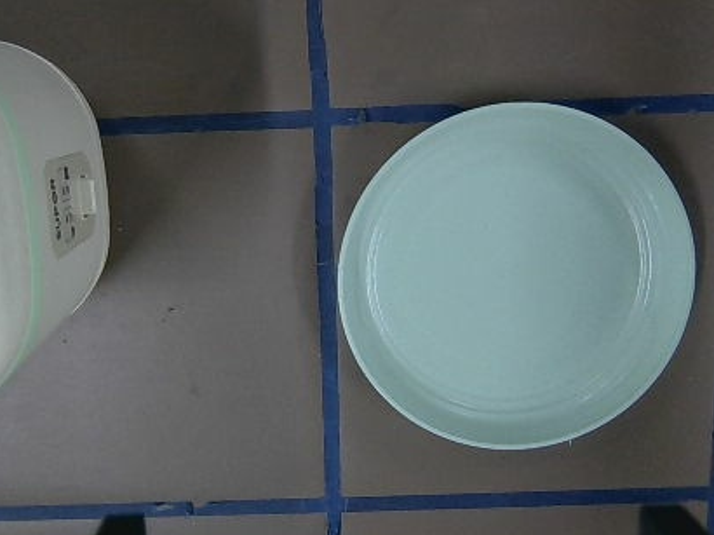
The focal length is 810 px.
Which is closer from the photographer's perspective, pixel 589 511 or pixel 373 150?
pixel 373 150

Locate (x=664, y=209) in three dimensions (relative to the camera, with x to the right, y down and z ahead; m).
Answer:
(0.174, -0.033, 0.464)

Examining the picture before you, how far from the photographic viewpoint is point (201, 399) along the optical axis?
0.498 m

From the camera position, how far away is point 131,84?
1.490ft

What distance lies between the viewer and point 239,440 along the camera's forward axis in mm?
505

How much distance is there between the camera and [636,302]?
0.482 m

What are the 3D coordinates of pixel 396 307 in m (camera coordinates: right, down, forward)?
(0.023, 0.023, 0.477)

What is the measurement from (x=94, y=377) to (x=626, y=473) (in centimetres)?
33.4

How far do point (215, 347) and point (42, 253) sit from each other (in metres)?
0.174

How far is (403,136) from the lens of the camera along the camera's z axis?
1.529 feet

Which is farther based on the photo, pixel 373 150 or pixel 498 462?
pixel 498 462

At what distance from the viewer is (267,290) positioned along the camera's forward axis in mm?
484

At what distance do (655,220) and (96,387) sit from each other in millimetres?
346

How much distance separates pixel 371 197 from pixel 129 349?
0.573ft

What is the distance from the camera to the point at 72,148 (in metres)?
0.383

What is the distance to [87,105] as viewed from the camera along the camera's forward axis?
42.8cm

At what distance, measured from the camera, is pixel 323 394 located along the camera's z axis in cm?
50.0

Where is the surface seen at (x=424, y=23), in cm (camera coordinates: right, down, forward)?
(3.8, -13.7, 45.2)

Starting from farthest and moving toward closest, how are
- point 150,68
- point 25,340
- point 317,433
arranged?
point 317,433
point 150,68
point 25,340

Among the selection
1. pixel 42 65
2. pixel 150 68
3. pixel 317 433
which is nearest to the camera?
pixel 42 65

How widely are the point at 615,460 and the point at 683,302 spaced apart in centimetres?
11.1

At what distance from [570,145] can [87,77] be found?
0.276 meters

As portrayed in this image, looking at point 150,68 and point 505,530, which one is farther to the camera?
point 505,530
